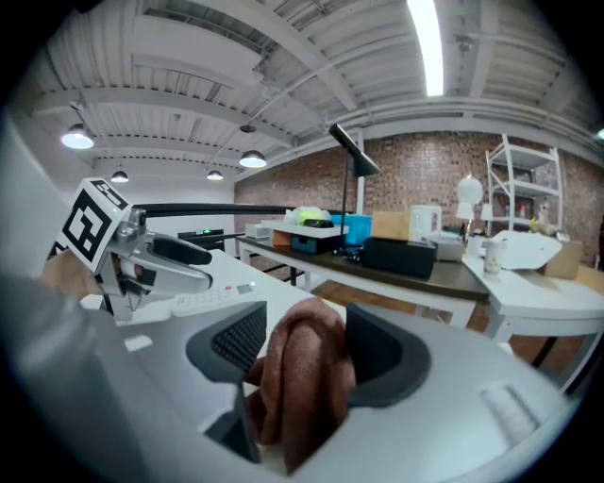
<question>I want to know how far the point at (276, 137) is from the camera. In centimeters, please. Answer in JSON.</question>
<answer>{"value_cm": 294}</answer>
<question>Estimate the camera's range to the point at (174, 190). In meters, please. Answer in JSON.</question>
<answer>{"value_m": 4.05}</answer>
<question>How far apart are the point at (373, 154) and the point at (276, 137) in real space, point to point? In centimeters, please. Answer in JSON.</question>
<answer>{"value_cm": 219}</answer>
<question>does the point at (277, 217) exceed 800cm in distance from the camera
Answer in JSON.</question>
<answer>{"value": false}</answer>
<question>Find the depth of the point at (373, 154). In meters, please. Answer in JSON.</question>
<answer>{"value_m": 2.19}</answer>
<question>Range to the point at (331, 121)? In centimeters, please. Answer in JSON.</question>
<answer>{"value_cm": 211}</answer>
